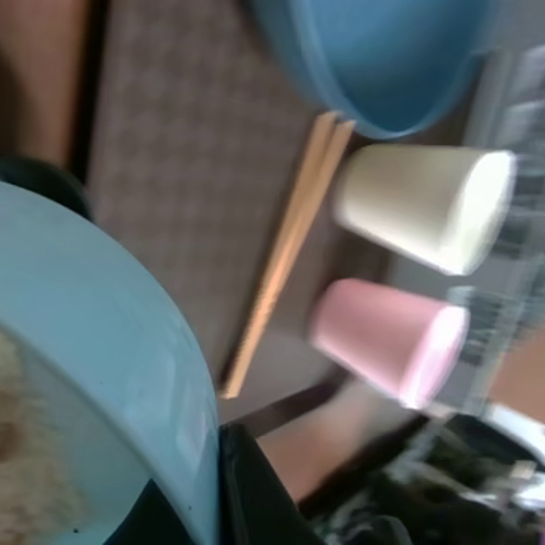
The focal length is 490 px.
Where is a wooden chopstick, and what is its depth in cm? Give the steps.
Location: (330, 137)
Endpoints: (225, 377), (334, 126)
Size in pixels = sqrt((334 - 225)^2 + (377 - 126)^2) = 274 px
Real size: about 16.8 cm
Distance from the camera = focal length * real size / size in pixels = 490 * 16.8 / 274 = 30.0 cm
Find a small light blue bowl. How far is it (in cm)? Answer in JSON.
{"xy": [377, 55], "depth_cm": 27.7}
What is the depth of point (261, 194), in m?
0.275
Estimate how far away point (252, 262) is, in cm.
29.0
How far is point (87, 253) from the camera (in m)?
0.086
